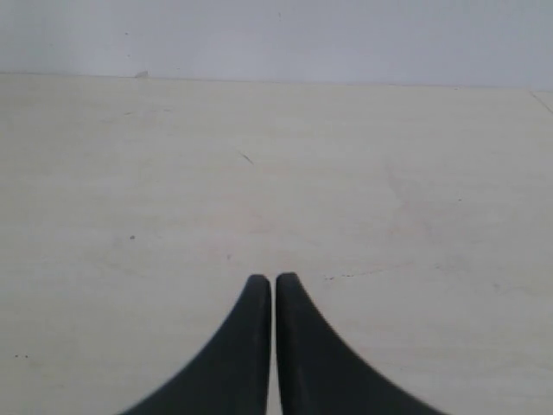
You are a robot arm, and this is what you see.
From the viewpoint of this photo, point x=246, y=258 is 0.362 m away.
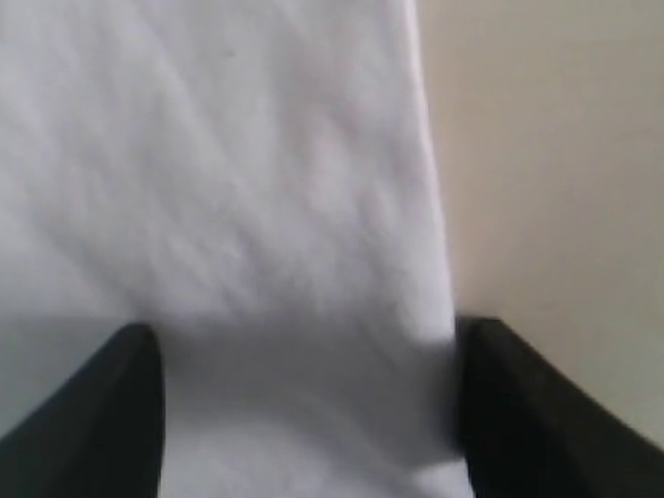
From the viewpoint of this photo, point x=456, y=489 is 0.138 m away.
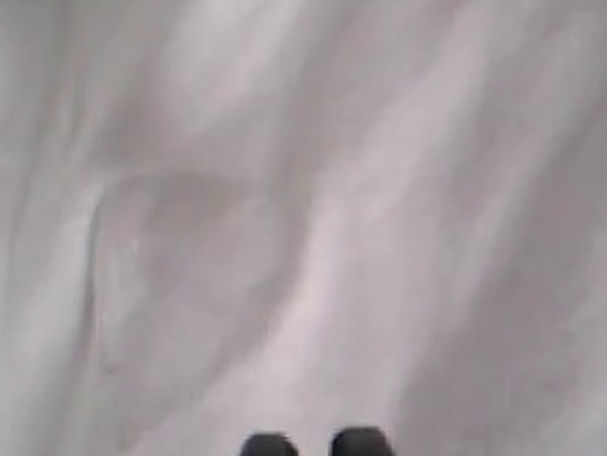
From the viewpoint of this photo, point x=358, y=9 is 0.148 m away.
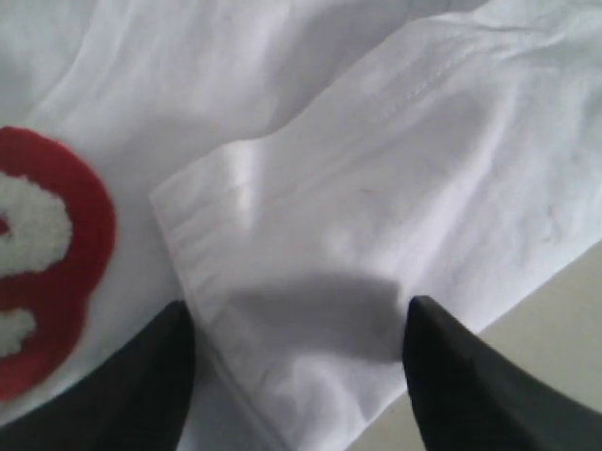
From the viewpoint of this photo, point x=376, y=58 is 0.145 m away.
